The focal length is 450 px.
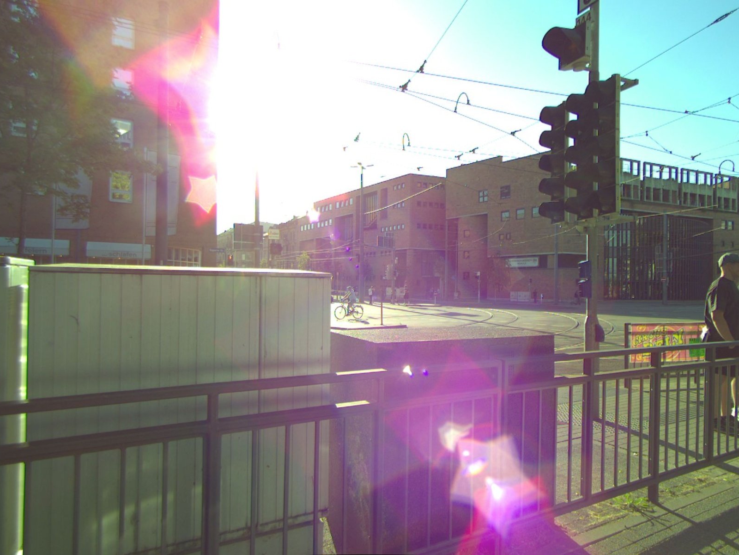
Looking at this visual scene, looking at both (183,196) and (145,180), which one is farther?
(183,196)

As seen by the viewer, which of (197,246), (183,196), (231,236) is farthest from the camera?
(231,236)

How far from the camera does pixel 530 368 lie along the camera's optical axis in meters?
8.66

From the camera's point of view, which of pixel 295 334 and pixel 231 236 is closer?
pixel 295 334

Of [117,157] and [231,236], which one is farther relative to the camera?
[231,236]

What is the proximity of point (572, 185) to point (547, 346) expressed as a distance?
777cm

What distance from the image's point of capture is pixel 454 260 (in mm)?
69254

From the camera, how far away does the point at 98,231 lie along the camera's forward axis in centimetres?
2465

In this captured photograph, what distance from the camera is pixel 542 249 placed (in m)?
63.8

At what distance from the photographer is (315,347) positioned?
447 inches

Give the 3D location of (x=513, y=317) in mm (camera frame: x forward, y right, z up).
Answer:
(22351, 7075, -1884)

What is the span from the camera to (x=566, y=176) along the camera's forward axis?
16.9ft

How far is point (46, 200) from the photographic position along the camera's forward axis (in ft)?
77.0

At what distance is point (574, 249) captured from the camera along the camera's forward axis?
6297cm

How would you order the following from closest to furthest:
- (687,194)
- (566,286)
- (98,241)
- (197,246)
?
(98,241), (197,246), (566,286), (687,194)

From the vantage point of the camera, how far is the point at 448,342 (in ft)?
40.9

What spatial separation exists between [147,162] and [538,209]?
11821 mm

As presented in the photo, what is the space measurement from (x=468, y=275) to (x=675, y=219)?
3034cm

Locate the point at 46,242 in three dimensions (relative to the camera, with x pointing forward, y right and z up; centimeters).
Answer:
(2318, -1652, 174)

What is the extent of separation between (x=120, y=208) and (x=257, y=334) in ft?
54.2

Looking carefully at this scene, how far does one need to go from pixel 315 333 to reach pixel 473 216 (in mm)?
63270

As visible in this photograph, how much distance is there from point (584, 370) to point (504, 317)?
534 inches

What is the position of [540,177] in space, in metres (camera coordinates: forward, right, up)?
(5.24, 1.96, 1.10)
